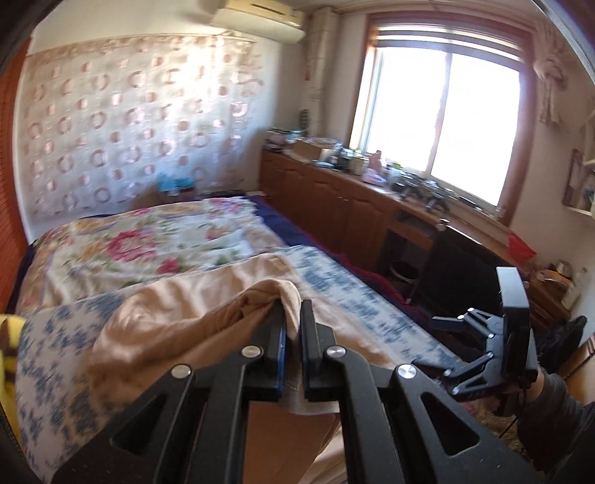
Prompt: Which one is more in the foreground, the surface at column 199, row 220 or the surface at column 193, row 134?
Response: It's the surface at column 199, row 220.

Prompt: Quick one: the surface at column 228, row 99 or the surface at column 186, row 91, which is farther out from the camera?
Response: The more distant is the surface at column 228, row 99.

Prompt: Distance from camera to the surface at column 144, row 249: does it exceed 50 centimetres?
Response: yes

Prompt: Estimate the camera's range to the surface at column 465, row 150.
Response: That's 121 centimetres.

Prompt: How far apart are the surface at column 186, row 91 and the surface at column 228, row 99 in real space, point to point?
Response: The distance is about 39 centimetres.

Prompt: Estimate how far from the lens the surface at column 317, row 128 is.
Response: Close to 198 centimetres.

Prompt: How far do you reckon the surface at column 144, row 249 is from the surface at column 465, row 150?
Response: Best guess: 205 centimetres.

